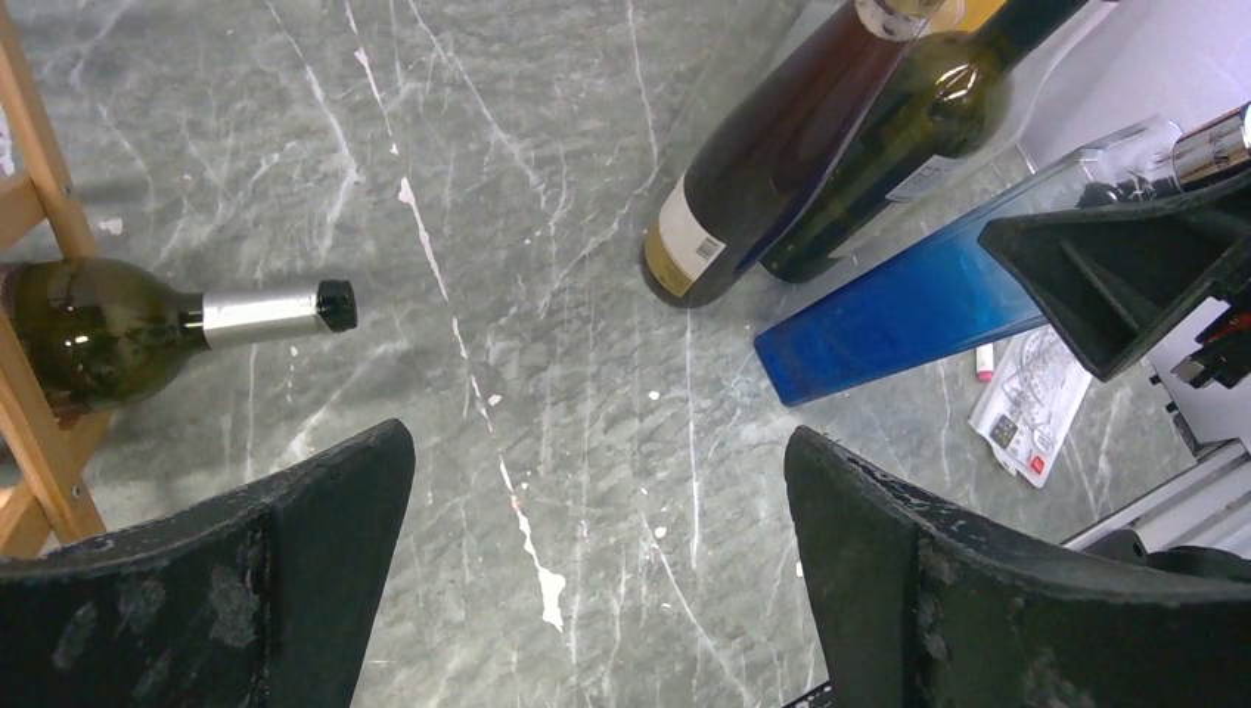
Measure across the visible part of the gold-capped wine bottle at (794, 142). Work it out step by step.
True size ≈ 5.9 cm
Edge pixels: (744, 100), (829, 173)
Apparent size = sqrt((829 - 744)^2 + (173 - 100)^2) = 112 px
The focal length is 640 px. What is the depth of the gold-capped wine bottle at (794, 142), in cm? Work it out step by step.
Distance from the camera = focal length * true size / apparent size = 640 * 5.9 / 112 = 33.7 cm
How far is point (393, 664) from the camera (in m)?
0.36
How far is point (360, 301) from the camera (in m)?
0.42
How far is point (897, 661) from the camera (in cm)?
9.3
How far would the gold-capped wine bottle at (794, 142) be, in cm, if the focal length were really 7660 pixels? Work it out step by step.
Distance from the camera = focal length * true size / apparent size = 7660 * 5.9 / 112 = 403.5 cm
